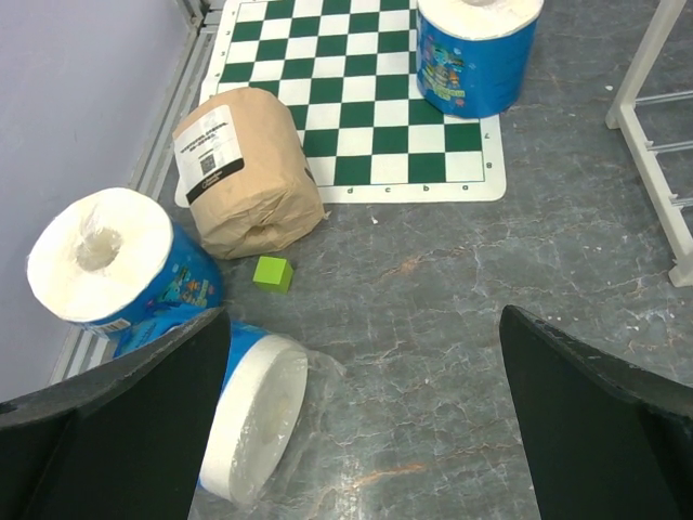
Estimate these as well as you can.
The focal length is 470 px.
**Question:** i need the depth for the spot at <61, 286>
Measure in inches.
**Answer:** About 13.5 inches

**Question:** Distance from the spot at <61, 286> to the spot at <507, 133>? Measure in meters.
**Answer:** About 0.414 meters

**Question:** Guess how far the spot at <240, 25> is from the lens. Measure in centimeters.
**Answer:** About 60.0 centimeters

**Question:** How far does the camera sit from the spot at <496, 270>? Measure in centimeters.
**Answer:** About 40.6 centimeters

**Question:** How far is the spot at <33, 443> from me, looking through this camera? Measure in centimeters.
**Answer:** About 6.3 centimeters

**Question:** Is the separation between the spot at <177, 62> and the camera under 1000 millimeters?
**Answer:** Yes

